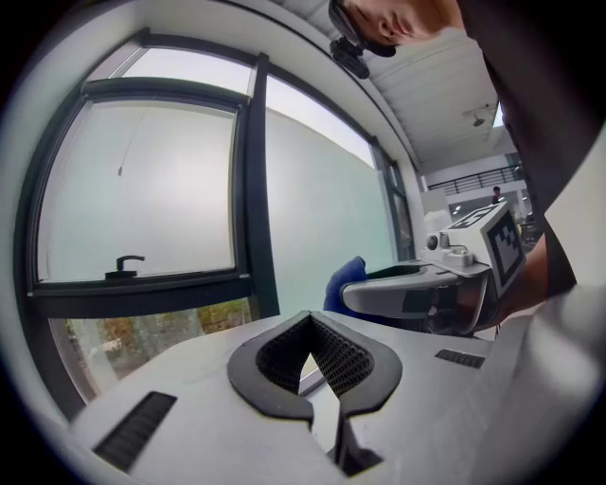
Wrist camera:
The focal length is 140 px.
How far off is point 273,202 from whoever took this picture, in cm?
57.0 centimetres, roughly.
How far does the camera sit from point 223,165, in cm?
That's 50.0 centimetres.
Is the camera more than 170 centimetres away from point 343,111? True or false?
false
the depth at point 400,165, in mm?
Approximately 1845 millimetres.
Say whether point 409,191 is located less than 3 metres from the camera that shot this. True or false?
true
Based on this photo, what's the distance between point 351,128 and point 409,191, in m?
1.368 metres
